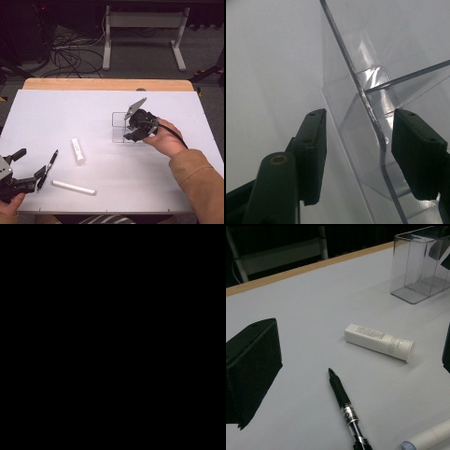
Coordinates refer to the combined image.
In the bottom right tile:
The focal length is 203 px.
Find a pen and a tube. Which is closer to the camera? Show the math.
Pen: at (345, 405), depth ≈ 19.2 cm
Tube: at (379, 341), depth ≈ 24.6 cm
Depths: 19.2 < 24.6
Closer to the camera: pen
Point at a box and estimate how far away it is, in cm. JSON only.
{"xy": [421, 270], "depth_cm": 31.7}
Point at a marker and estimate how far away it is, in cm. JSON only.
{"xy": [449, 429], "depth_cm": 16.9}
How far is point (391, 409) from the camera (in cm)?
19.7
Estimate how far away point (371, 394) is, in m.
0.212
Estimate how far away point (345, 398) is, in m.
0.199
